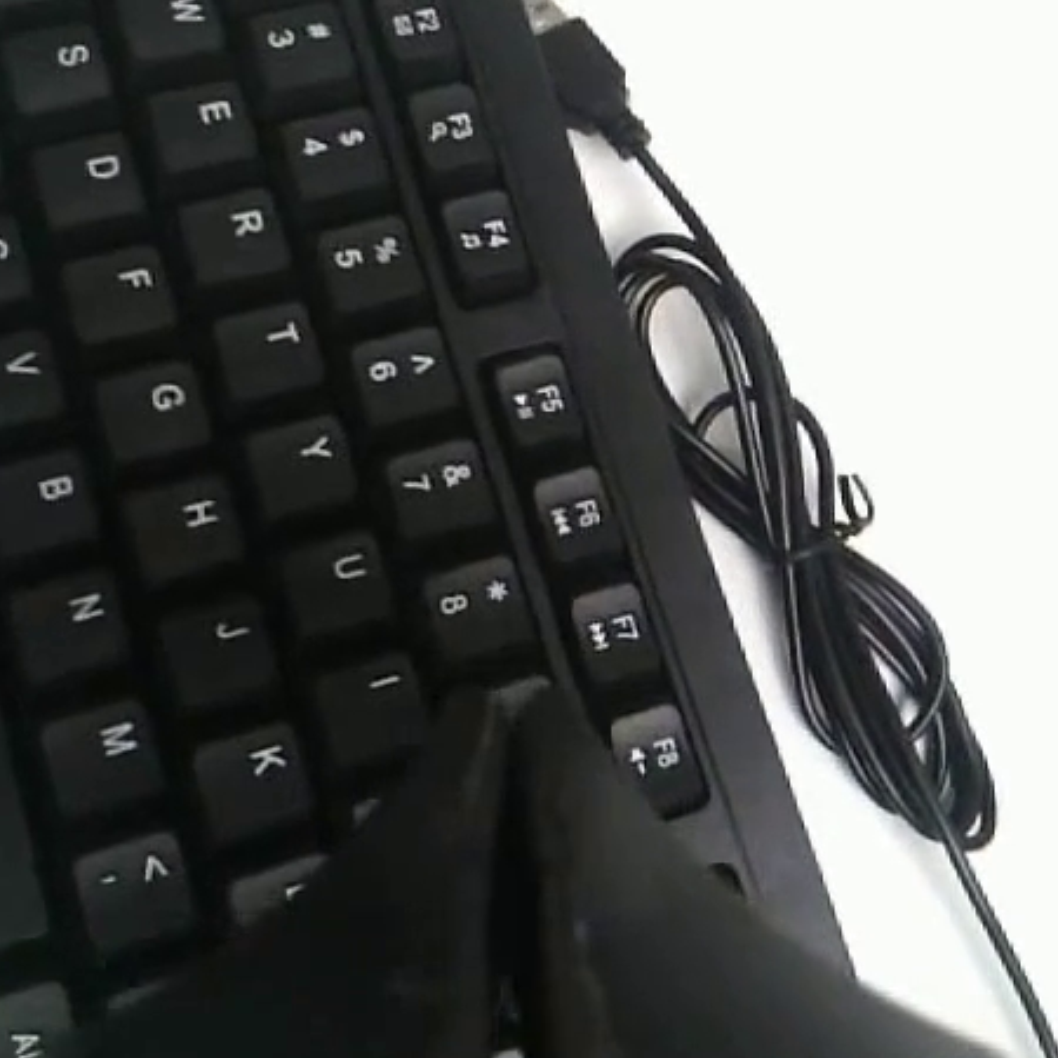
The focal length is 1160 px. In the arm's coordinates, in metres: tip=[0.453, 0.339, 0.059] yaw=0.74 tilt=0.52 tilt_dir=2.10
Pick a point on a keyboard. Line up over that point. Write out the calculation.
Keyboard: at (168, 396)
Where the gripper would land: (461, 798)
Gap right in the picture ≈ -0.045 m
Gap up in the picture ≈ 0.057 m
Picture right, in the arm's axes = (cos(yaw), sin(yaw)) = (cos(0.74), sin(0.74)) = (0.738, 0.674)
Picture up, in the arm's axes = (-sin(yaw), cos(yaw)) = (-0.674, 0.738)
Move = gap right × picture right + gap up × picture up = -0.045 × (0.738, 0.674) + 0.057 × (-0.674, 0.738) = (-0.072, 0.012) m
Goal = tip + move = (0.453, 0.339) + (-0.072, 0.012) = (0.381, 0.351) m
Distance to move = √((-0.072)² + 0.012²) = 0.073 m
Lined up to begin with (within 0.02 m)? 0.073 ≥ 0.02, so no
